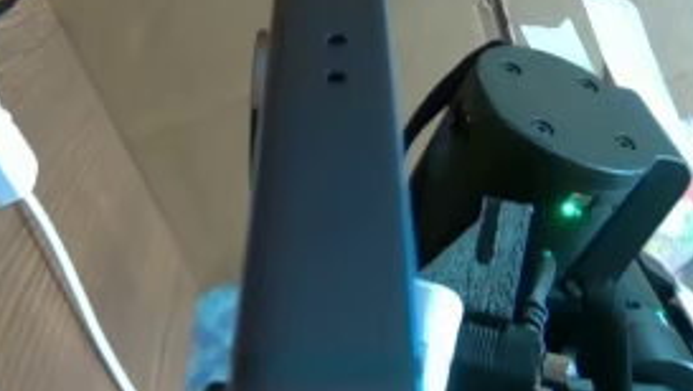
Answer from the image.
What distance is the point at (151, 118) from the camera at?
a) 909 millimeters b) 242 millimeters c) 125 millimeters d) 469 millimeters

a) 909 millimeters

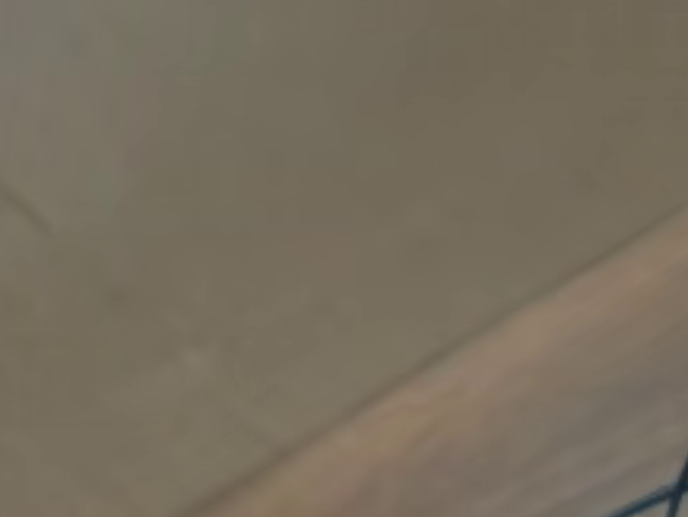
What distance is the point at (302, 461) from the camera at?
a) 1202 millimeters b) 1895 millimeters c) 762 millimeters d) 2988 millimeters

c) 762 millimeters

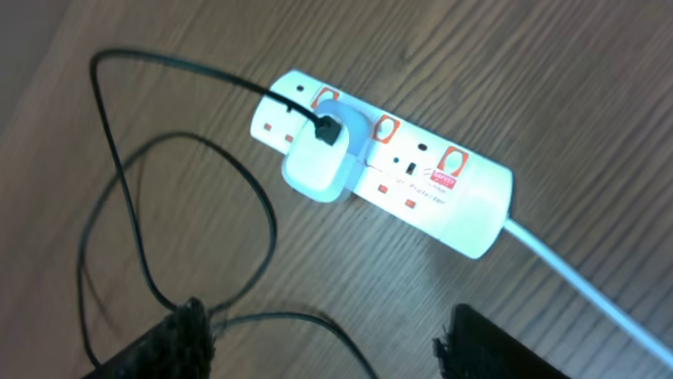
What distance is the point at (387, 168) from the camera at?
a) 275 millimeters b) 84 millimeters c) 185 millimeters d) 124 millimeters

a) 275 millimeters

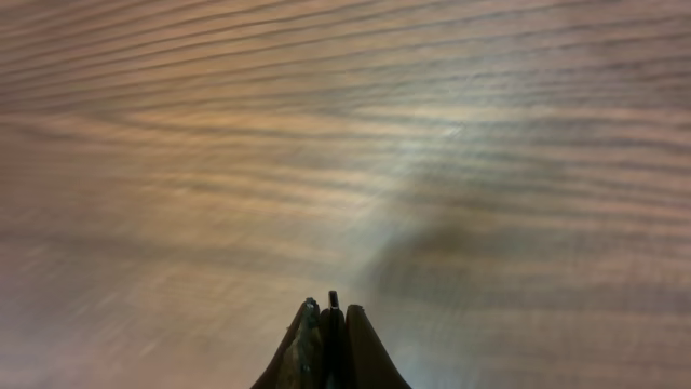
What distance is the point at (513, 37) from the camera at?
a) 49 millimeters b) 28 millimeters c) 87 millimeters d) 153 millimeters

d) 153 millimeters

